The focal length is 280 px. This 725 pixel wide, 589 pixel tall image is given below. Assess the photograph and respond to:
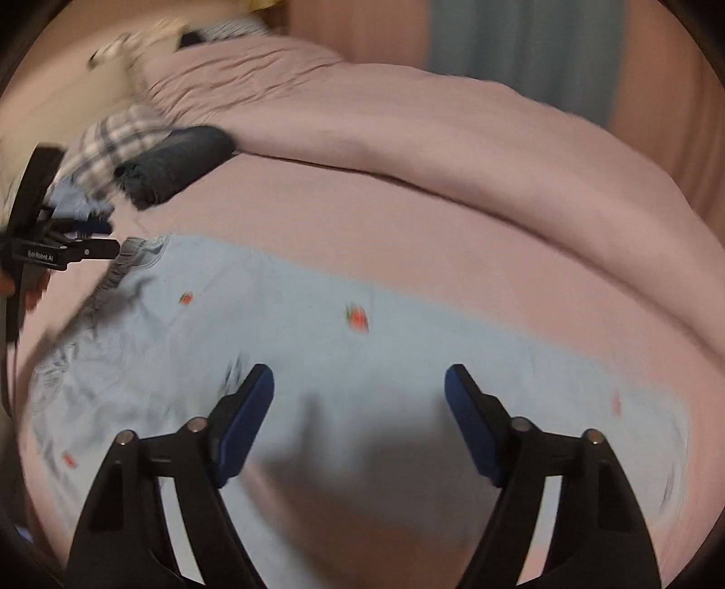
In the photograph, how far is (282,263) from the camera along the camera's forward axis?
21.6 cm

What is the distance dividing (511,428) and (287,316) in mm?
154

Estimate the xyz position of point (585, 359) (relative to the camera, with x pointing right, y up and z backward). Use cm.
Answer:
(16.7, -4.7, -15.8)

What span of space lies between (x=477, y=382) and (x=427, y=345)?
4.0 cm

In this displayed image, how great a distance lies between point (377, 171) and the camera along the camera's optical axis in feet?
0.987

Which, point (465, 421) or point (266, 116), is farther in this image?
point (266, 116)

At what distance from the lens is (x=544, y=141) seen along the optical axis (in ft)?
0.880

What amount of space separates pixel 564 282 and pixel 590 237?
0.224 feet

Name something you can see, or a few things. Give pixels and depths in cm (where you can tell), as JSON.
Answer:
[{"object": "plaid cloth", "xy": [113, 141]}, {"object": "rolled pink duvet", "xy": [453, 150], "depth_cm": 25.7}, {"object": "blue garment", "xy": [77, 204]}, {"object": "pants", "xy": [317, 317], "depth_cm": 18.5}]

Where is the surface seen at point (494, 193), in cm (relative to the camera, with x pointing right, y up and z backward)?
(13.3, 10.7, -24.8)

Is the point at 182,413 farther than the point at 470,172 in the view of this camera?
No

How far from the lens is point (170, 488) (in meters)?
0.106

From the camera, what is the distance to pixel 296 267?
213 millimetres

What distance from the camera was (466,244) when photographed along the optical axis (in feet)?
0.759

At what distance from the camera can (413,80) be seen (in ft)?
1.530

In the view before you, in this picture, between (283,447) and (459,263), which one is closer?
(283,447)

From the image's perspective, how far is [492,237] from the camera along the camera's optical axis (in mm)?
239

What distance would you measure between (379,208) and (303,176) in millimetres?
116
